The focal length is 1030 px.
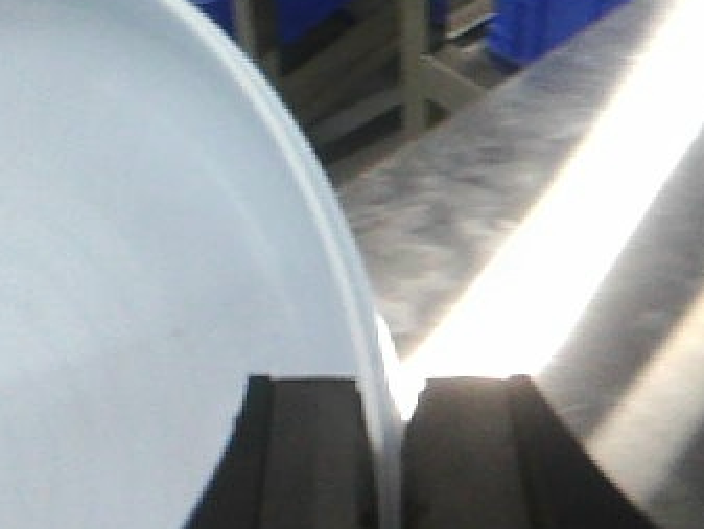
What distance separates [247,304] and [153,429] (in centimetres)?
2.6

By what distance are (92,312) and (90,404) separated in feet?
0.048

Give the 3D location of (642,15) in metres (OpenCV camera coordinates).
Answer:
(0.151, -0.129, 0.524)

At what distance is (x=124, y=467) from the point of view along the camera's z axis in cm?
16.7

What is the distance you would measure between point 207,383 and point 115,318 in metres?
0.021

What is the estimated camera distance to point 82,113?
0.567 ft

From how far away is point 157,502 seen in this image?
0.540ft

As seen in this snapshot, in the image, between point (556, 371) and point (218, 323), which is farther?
point (556, 371)

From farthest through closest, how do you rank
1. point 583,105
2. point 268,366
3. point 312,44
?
point 312,44 > point 583,105 > point 268,366

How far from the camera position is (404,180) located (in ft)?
1.430

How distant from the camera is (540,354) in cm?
37.6

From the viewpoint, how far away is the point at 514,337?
0.379 meters

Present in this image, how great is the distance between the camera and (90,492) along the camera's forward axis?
16.8cm

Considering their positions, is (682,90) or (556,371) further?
(682,90)

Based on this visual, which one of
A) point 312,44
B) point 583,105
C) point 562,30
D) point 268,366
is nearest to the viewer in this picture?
point 268,366

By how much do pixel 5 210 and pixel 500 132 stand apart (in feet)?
0.998

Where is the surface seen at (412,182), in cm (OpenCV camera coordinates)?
(2.6, -3.4, 43.4)

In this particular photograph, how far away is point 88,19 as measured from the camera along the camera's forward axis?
0.167 metres

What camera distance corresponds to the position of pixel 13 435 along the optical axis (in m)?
0.175

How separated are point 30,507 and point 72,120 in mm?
63

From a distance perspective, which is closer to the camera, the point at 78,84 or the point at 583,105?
the point at 78,84

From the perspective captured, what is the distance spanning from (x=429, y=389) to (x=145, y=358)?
0.070m

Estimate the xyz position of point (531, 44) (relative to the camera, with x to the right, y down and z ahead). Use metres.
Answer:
(0.202, -0.247, 1.139)
